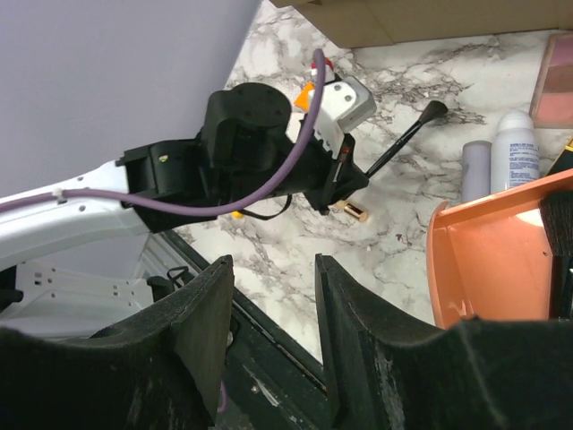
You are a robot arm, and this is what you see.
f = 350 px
Any idea how far the spot at (x=318, y=375) is from the spot at (x=445, y=131) (millimetres)?

375 mm.

The spot at (x=318, y=375) — depth (millimetres)?

498 mm.

Estimate the camera's range to the spot at (x=56, y=166). Measure in millimetres.

662 mm.

Depth of the spot at (x=445, y=131) from the viewer (millimetres)?

446 mm.

How far from the spot at (x=255, y=410) is the spot at (x=56, y=166) (millimetres)?

572 mm.

Estimate the depth separation of the spot at (x=255, y=410) relative to the spot at (x=325, y=278). Measure in millimetres.

426 mm.

For the log: distance between the spot at (x=325, y=278) and the spot at (x=491, y=291) (millimetres)?

163 mm.

Which of these is closer to the viewer: the spot at (x=491, y=291) or the spot at (x=409, y=60)?

The spot at (x=491, y=291).

